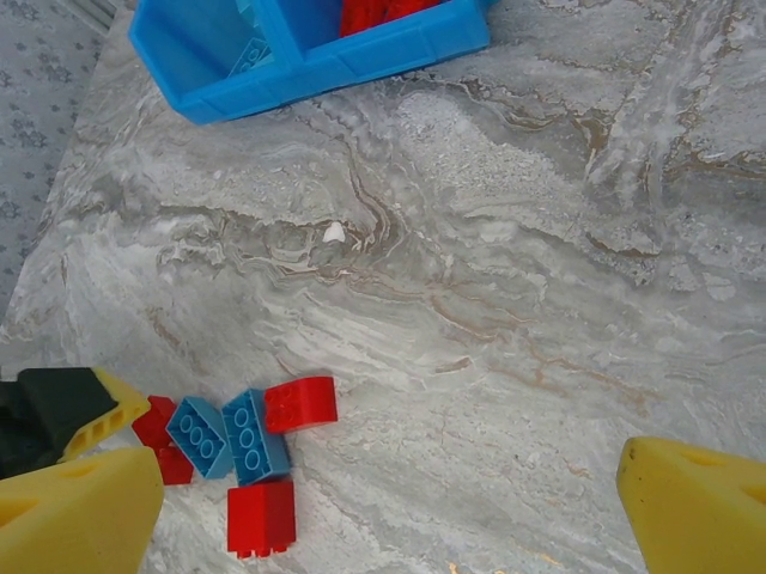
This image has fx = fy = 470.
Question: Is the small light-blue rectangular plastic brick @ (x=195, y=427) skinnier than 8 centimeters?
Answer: Yes

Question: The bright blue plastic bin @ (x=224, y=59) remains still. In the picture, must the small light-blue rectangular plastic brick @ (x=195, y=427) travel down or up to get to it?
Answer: Up

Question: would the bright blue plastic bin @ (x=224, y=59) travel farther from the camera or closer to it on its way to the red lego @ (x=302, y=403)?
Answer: Closer

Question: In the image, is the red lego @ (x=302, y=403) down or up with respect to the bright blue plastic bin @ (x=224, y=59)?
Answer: Down

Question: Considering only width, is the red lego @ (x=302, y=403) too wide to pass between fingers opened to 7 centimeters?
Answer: No

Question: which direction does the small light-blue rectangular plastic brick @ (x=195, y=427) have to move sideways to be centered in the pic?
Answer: Right

